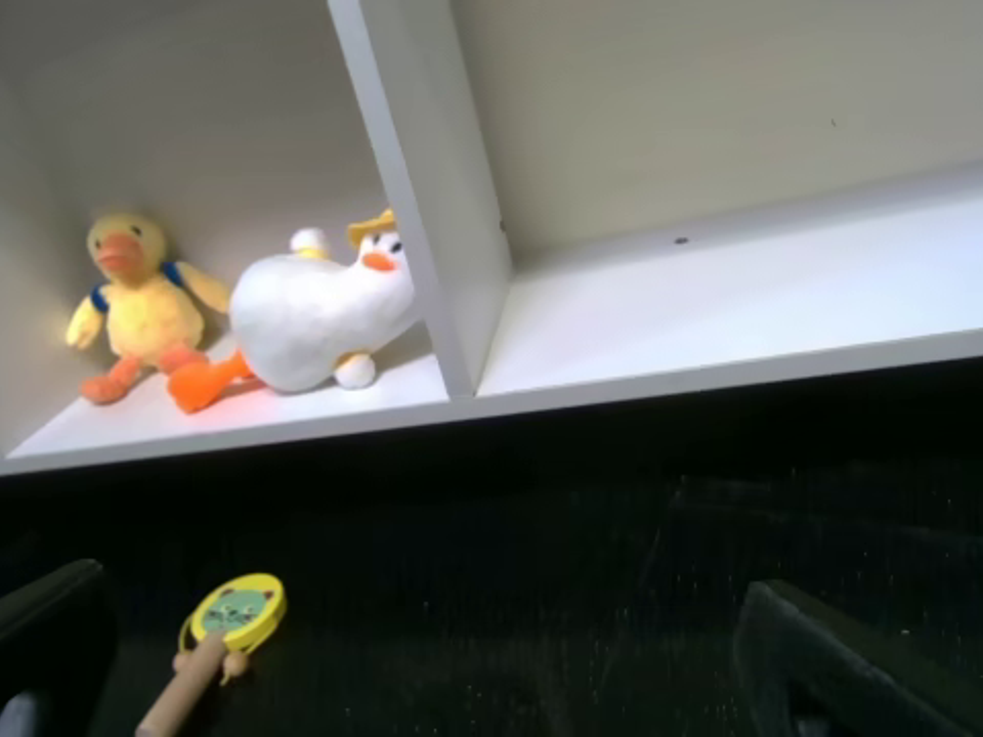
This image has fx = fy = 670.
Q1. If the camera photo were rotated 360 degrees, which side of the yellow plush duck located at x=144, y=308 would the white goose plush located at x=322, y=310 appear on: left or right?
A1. right

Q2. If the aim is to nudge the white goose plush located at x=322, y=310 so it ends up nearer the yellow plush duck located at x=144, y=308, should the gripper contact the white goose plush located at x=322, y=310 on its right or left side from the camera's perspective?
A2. right

